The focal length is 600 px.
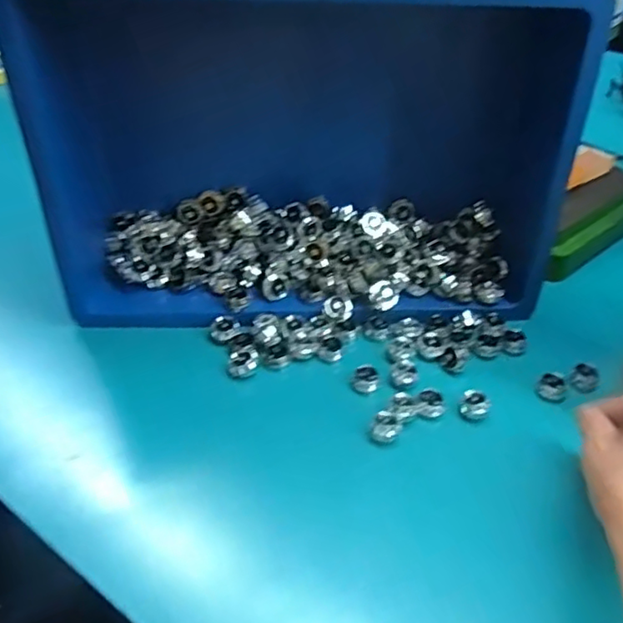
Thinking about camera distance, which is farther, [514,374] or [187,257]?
[187,257]

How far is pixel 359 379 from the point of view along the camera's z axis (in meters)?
0.528

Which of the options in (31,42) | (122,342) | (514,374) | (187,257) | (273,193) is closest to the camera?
(31,42)

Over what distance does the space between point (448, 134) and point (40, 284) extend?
3.878ft

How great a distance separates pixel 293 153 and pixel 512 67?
0.246 meters

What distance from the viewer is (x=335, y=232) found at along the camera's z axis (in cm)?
59.3

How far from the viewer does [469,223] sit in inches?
24.05

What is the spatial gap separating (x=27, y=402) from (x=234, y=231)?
3.928 feet

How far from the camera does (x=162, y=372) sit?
143.0 cm

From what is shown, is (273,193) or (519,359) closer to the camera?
(519,359)

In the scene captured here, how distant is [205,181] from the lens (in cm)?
65.0

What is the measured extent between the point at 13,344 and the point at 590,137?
140.3cm

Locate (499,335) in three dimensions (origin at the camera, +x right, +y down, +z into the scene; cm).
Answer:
(18.0, 2.0, 56.5)

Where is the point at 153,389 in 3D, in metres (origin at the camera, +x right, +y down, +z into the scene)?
(-0.360, 0.168, 1.424)

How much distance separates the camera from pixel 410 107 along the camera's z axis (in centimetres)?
61.4

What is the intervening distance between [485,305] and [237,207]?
26.6cm

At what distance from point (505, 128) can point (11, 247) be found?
1.238 meters

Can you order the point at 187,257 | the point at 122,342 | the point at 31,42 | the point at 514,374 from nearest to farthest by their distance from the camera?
the point at 31,42
the point at 514,374
the point at 187,257
the point at 122,342

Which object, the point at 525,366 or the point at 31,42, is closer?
the point at 31,42

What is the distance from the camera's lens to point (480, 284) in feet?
1.930

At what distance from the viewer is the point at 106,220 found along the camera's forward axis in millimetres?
626

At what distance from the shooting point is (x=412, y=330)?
0.568m

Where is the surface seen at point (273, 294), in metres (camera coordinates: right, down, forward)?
(-0.036, -0.019, 0.588)
